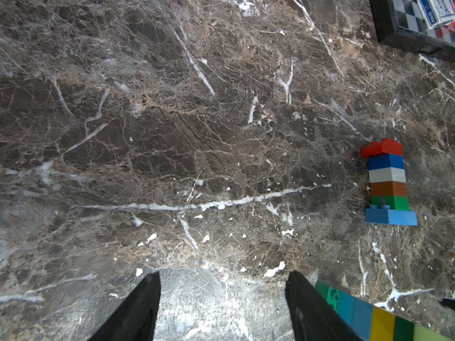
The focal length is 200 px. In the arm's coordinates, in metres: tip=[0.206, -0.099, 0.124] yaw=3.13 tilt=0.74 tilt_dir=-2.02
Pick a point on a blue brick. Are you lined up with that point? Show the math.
Blue brick: at (389, 160)
Where the gripper would land if lowered straight down: (180, 244)
Offset right in the image ≈ 0.296 m
Offset up in the image ≈ 0.098 m
Image right, in the arm's axes = (cos(yaw), sin(yaw)) = (cos(3.13), sin(3.13)) = (-1.000, 0.012)
Image up, in the arm's axes = (-sin(yaw), cos(yaw)) = (-0.012, -1.000)
Move = offset right * image right + offset up * image up = 0.296 * (-1.000, 0.012) + 0.098 * (-0.012, -1.000) = (-0.297, -0.094) m
Goal = tip + move = (0.206, -0.099) + (-0.297, -0.094) = (-0.091, -0.193) m
Length of the move = sqrt((-0.297)^2 + (-0.094)^2) = 0.312 m
Lined up (within 0.02 m)? 0.312 >= 0.02, so no
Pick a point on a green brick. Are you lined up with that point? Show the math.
Green brick: at (397, 203)
Where the gripper would land if lowered straight down: (180, 244)
Offset right in the image ≈ 0.300 m
Offset up in the image ≈ 0.040 m
Image right, in the arm's axes = (cos(yaw), sin(yaw)) = (cos(3.13), sin(3.13)) = (-1.000, 0.012)
Image up, in the arm's axes = (-sin(yaw), cos(yaw)) = (-0.012, -1.000)
Move = offset right * image right + offset up * image up = 0.300 * (-1.000, 0.012) + 0.040 * (-0.012, -1.000) = (-0.300, -0.036) m
Goal = tip + move = (0.206, -0.099) + (-0.300, -0.036) = (-0.094, -0.135) m
Length of the move = sqrt((-0.300)^2 + (-0.036)^2) = 0.302 m
Lined up (within 0.02 m)? 0.302 >= 0.02, so no
